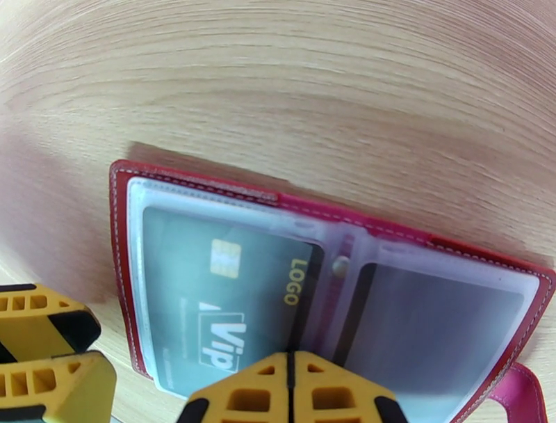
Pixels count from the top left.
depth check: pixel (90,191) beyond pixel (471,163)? yes
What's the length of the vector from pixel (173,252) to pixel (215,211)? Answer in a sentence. As the crow flies, pixel (173,252) to pixel (215,211) is 0.020 m.
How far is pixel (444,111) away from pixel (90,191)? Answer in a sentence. The distance separating pixel (444,111) and pixel (90,191) is roughly 0.126 m.
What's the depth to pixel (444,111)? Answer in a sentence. Pixel (444,111) lies at roughly 0.064 m from the camera.
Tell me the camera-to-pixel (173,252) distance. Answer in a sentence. Pixel (173,252) appears at a camera distance of 0.084 m.
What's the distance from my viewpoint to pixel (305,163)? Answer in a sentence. Pixel (305,163) is at a depth of 0.076 m.
